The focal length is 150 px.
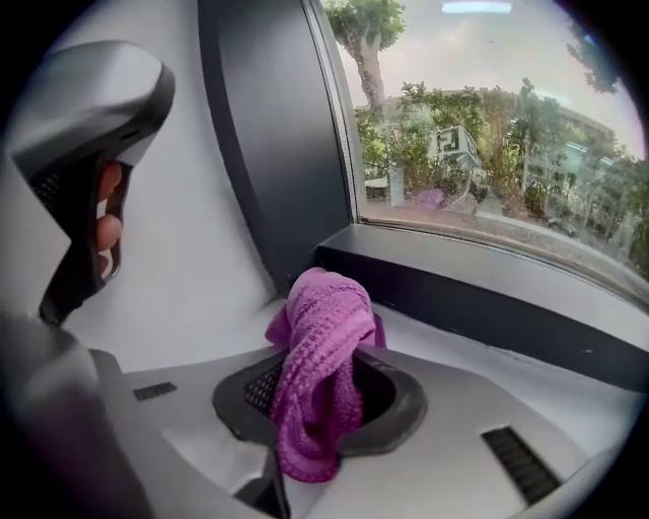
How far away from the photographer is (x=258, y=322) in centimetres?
15.7

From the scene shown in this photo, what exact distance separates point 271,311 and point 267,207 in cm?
11.6

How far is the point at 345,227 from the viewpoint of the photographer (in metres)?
0.187

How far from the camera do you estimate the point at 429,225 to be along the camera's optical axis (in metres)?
0.147

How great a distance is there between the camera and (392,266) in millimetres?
112

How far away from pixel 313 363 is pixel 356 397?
35mm

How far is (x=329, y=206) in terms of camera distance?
0.519 ft

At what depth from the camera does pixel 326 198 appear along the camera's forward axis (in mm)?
153

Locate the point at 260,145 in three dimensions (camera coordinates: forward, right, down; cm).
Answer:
(9.1, -4.7, -8.6)

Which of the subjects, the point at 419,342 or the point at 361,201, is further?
the point at 361,201

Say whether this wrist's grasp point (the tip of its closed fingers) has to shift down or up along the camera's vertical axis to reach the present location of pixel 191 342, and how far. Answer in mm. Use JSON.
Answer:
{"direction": "down", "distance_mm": 29}

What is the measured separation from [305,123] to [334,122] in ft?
0.136

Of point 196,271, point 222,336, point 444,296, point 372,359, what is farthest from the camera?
point 222,336

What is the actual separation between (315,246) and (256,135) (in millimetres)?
112

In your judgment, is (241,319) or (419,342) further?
(241,319)

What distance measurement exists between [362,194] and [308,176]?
0.289ft

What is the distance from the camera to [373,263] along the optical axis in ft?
0.405

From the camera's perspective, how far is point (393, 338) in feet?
0.370

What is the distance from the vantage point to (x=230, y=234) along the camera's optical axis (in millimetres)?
131

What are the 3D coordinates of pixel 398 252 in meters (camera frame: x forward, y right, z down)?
(0.121, 0.062, -0.009)

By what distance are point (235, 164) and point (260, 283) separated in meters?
0.122

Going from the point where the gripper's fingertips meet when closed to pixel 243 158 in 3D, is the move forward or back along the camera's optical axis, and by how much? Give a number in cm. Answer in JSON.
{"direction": "back", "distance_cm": 2.0}

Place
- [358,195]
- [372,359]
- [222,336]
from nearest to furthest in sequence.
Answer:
[372,359] → [222,336] → [358,195]

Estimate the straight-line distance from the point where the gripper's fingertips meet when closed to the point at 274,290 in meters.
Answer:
0.095

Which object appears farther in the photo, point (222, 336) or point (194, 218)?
point (222, 336)

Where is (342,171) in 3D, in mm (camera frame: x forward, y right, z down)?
(159, 21, -105)

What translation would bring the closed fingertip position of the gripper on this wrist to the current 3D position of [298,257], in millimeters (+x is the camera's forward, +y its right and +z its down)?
(39, -17, -58)
